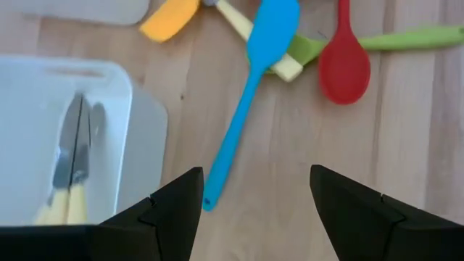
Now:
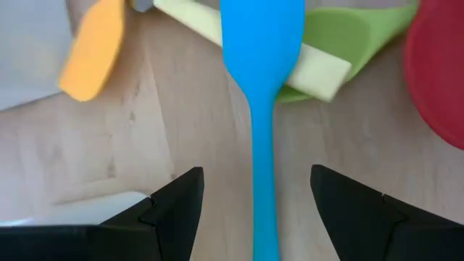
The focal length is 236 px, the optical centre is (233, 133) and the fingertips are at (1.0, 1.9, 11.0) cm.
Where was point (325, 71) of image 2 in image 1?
[289, 66]
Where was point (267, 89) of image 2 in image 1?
[262, 66]
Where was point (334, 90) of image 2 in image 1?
[291, 77]
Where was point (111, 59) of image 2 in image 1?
[185, 22]
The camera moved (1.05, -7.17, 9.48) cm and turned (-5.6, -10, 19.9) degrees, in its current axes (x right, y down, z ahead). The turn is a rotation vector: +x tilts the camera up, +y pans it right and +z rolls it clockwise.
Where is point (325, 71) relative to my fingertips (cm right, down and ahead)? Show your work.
In image 1: (289, 66)
Lens distortion: small
Corrected for the turn = (289, 66) rotated by (5.6, 10, -19.9) degrees = (304, 12)
Parallax in y = 12 - 71 = -59 px
Pixels from centre = 12 - 133 = -121 px
Depth = (focal length * move down - pixels from centre * move ahead) / parallax = (236 * (-7.17) - (-121) * 9.48) / (-59) = (-1692.12 - (-1147.08)) / (-59) = -545.04 / (-59) = 9.2 cm
Right of the camera = (x - centre x) * depth / focal length = (325 - 233) * 9.2 / 236 = 3.6 cm
Down from the camera = (y - centre y) * depth / focal length = (71 - 133) * 9.2 / 236 = -2.4 cm
Offset = (right, down, depth) - fingertips = (3.6, -2.4, 9.2) - (1.0, 1.9, 11.0) = (2.6, -4.3, -1.8) cm
Between the fingers? no
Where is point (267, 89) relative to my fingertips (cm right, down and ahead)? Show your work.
In image 1: (262, 66)
Lens distortion: small
Corrected for the turn = (262, 66) rotated by (5.6, 10, -19.9) degrees = (275, 25)
Parallax in y = 25 - 89 = -64 px
Pixels from centre = 25 - 133 = -108 px
Depth = (focal length * move down - pixels from centre * move ahead) / parallax = (236 * (-7.17) - (-108) * 9.48) / (-64) = (-1692.12 - (-1023.84)) / (-64) = -668.28 / (-64) = 10.4 cm
Right of the camera = (x - centre x) * depth / focal length = (267 - 233) * 10.4 / 236 = 1.5 cm
Down from the camera = (y - centre y) * depth / focal length = (89 - 133) * 10.4 / 236 = -1.9 cm
Offset = (right, down, depth) - fingertips = (1.5, -1.9, 10.4) - (1.0, 1.9, 11.0) = (0.5, -3.8, -0.6) cm
Between the fingers? no
